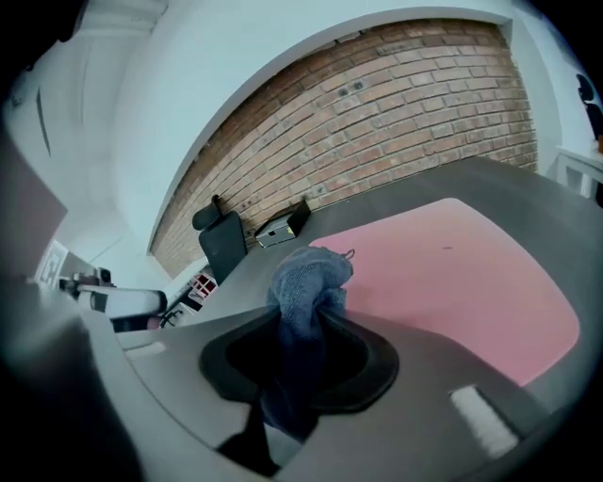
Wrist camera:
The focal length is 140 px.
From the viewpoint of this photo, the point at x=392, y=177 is 55.4 centimetres away.
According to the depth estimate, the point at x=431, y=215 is 26.5 centimetres from the camera.
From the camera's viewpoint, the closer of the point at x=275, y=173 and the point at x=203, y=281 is the point at x=275, y=173.
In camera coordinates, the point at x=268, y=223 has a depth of 73.2 centimetres.
